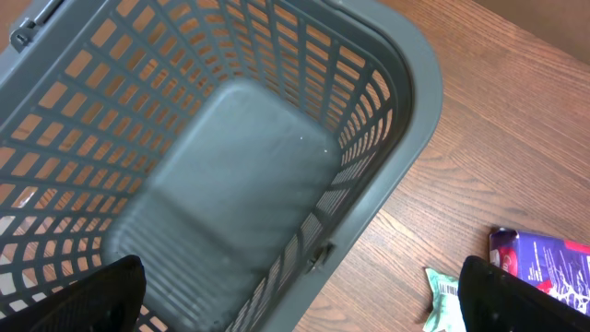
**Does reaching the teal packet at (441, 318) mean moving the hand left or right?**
I'm going with right.

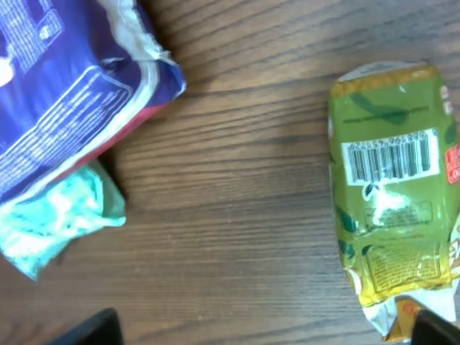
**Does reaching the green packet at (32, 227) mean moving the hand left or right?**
I'm going with left.

